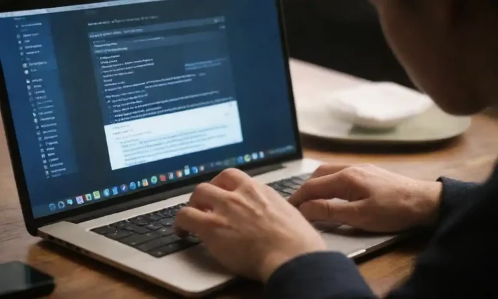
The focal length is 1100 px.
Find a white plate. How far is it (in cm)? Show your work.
Pixel: (346, 131)
Opposite edges: (294, 93), (462, 133)
Size in pixels = √((462 − 294)² + (133 − 93)²) = 173 px
Real size ≈ 23.8 cm
Depth = focal length × real size ÷ size in pixels = 1100 × 23.8 ÷ 173 = 151.3 cm
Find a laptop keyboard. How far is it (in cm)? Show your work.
Pixel: (163, 221)
Opposite edges: (93, 231), (309, 176)
Size in pixels = √((309 − 93)² + (231 − 176)²) = 223 px
Real size ≈ 23.2 cm
Depth = focal length × real size ÷ size in pixels = 1100 × 23.2 ÷ 223 = 114.4 cm
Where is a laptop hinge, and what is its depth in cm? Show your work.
Pixel: (156, 197)
Opposite edges: (67, 220), (283, 166)
Size in pixels = √((283 − 67)² + (220 − 166)²) = 223 px
Real size ≈ 25.0 cm
Depth = focal length × real size ÷ size in pixels = 1100 × 25.0 ÷ 223 = 123.3 cm
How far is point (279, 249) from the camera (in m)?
1.042
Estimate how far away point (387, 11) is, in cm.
101.1
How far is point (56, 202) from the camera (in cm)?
117.7
